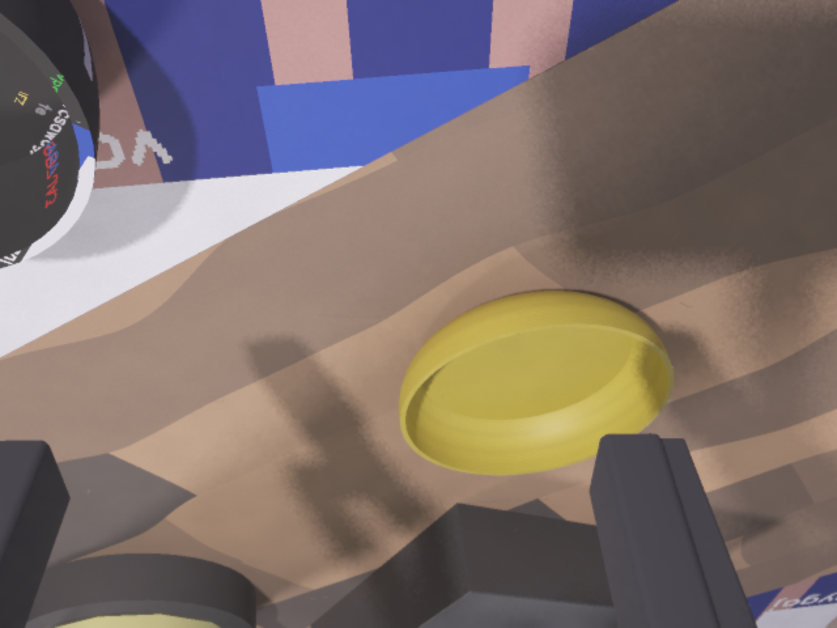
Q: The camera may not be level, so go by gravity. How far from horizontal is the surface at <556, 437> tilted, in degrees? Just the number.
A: 69
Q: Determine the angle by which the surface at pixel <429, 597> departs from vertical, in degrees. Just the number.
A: 0
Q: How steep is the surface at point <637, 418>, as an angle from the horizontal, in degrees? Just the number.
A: 86
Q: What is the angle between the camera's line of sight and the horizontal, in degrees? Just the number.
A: 38
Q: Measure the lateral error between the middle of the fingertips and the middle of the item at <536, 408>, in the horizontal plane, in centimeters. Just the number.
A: 9.9
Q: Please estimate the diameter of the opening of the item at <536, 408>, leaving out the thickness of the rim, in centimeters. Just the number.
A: 7.0
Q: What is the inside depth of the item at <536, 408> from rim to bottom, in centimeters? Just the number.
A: 1.5
